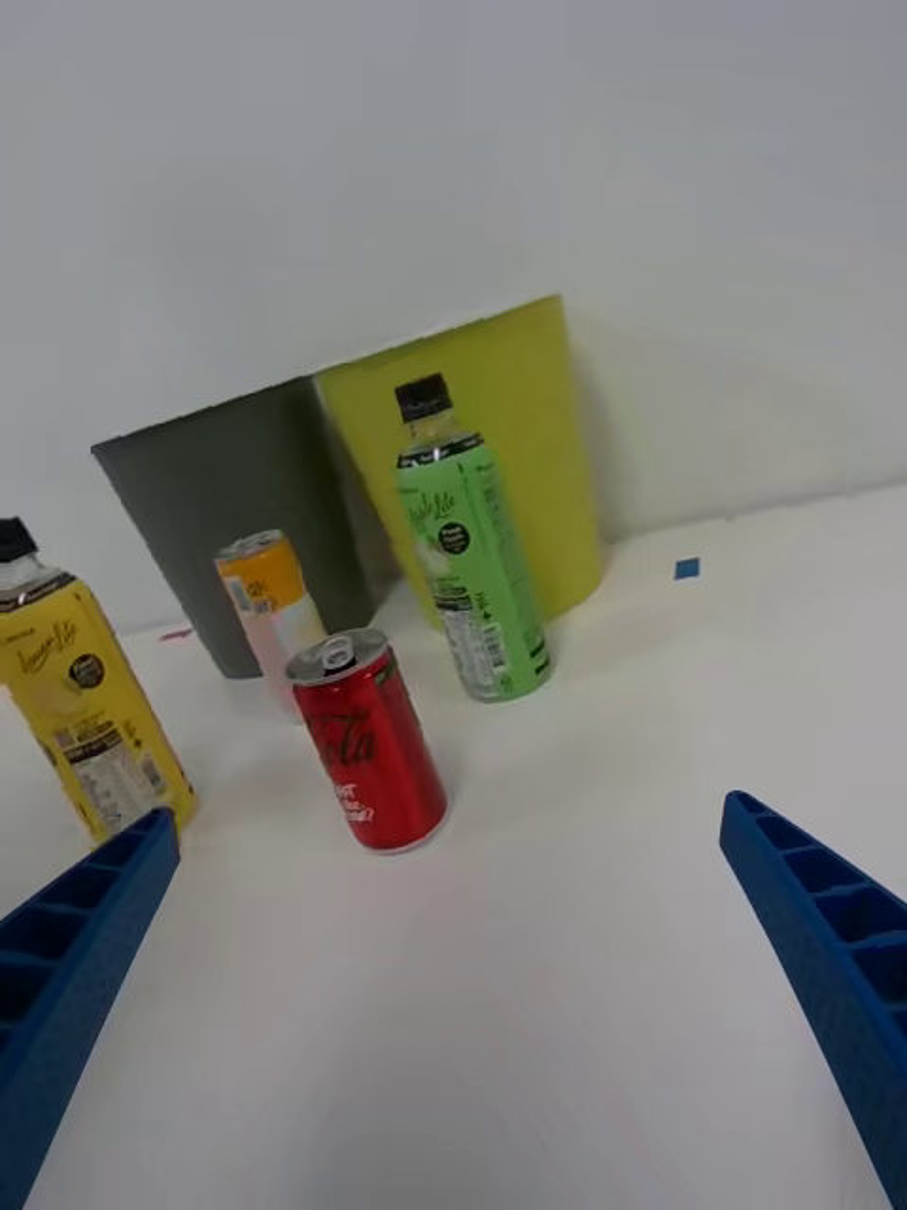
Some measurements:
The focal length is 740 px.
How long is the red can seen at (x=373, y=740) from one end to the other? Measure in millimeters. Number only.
113

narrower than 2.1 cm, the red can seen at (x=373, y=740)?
no

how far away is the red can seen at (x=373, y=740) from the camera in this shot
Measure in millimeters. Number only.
348

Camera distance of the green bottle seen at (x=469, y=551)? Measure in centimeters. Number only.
44.5

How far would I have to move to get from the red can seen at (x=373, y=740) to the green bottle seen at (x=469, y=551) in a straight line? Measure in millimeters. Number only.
145

